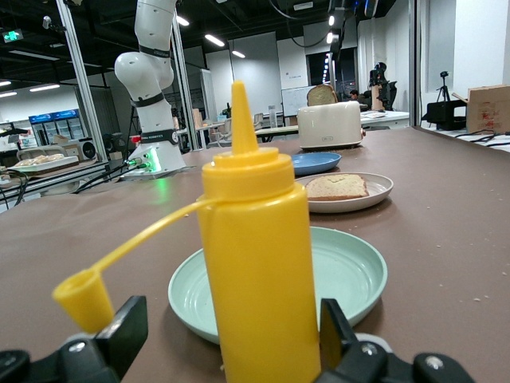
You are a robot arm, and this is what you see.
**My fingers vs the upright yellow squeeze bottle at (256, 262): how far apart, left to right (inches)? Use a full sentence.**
In the left-right direction, the upright yellow squeeze bottle at (256, 262) is displaced from the claw by 0.4 in to the right.

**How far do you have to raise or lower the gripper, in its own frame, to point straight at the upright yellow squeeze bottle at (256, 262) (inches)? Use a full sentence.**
In the end effector frame, the vertical misalignment between the approach axis and the upright yellow squeeze bottle at (256, 262) is 1.6 in up.

